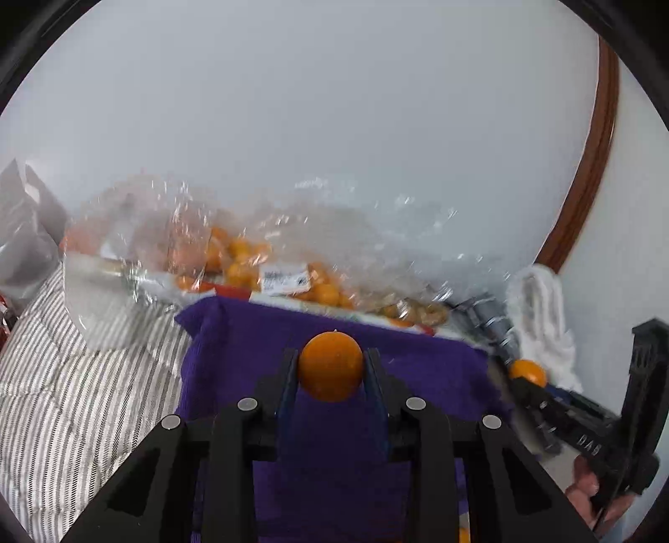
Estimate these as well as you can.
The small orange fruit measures 3 centimetres across.
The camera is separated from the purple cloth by 23 centimetres.
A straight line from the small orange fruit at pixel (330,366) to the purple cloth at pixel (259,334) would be 15 centimetres long.
